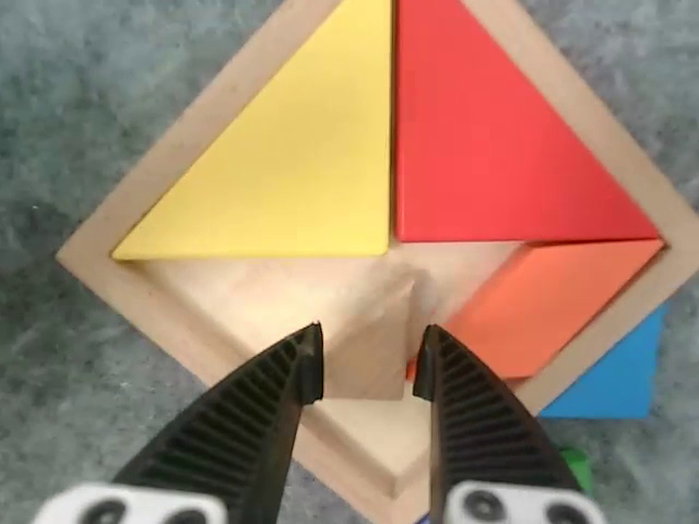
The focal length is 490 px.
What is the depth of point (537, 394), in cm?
13.6
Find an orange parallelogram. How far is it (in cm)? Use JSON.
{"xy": [535, 307], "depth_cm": 13.0}
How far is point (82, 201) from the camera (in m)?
0.131
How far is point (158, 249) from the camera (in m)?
0.124
